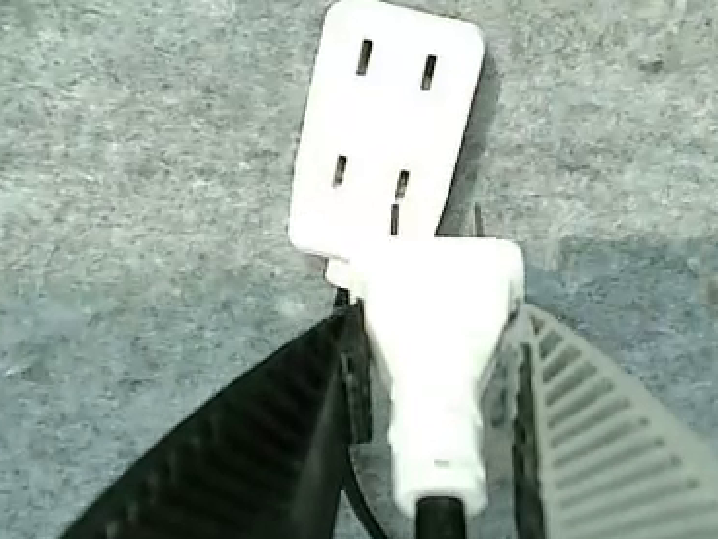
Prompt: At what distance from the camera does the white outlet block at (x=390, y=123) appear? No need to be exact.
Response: The range from the camera to the white outlet block at (x=390, y=123) is 0.18 m.

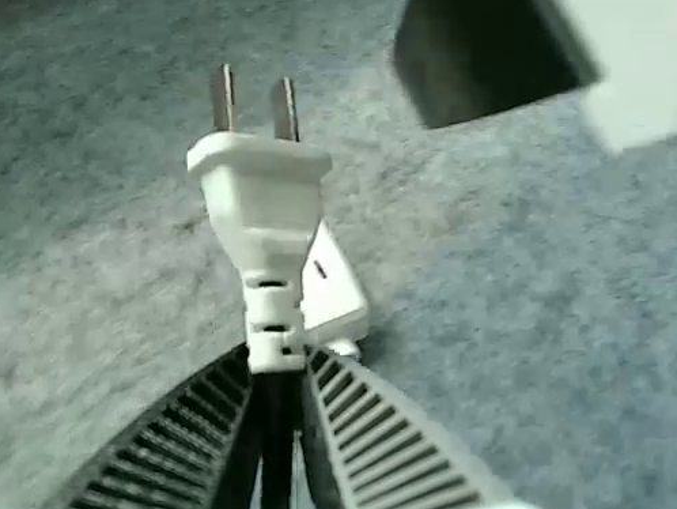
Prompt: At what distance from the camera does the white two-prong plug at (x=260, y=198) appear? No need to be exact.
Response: The range from the camera to the white two-prong plug at (x=260, y=198) is 0.10 m.

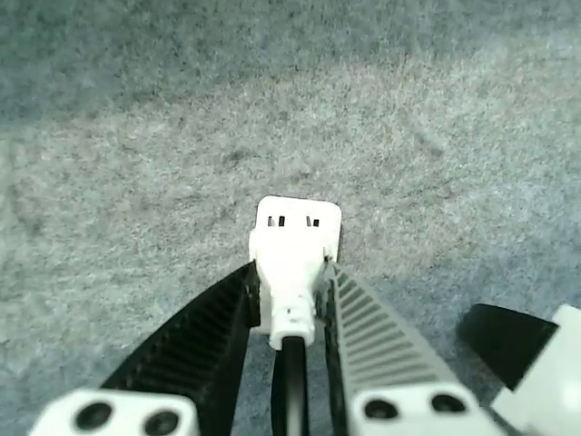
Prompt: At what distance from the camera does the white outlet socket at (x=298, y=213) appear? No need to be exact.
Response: The range from the camera to the white outlet socket at (x=298, y=213) is 0.15 m.

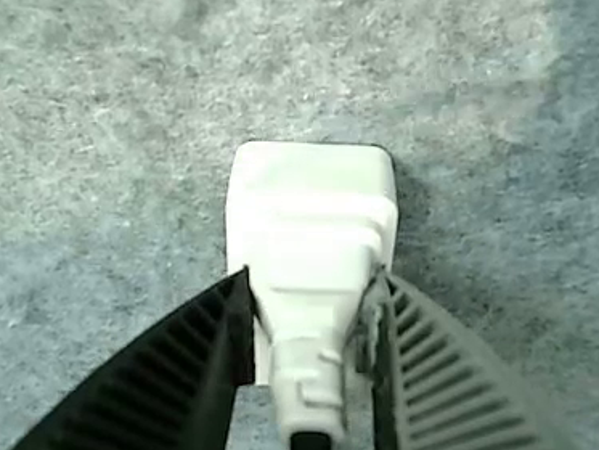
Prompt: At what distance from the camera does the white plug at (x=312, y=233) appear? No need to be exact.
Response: The range from the camera to the white plug at (x=312, y=233) is 0.13 m.

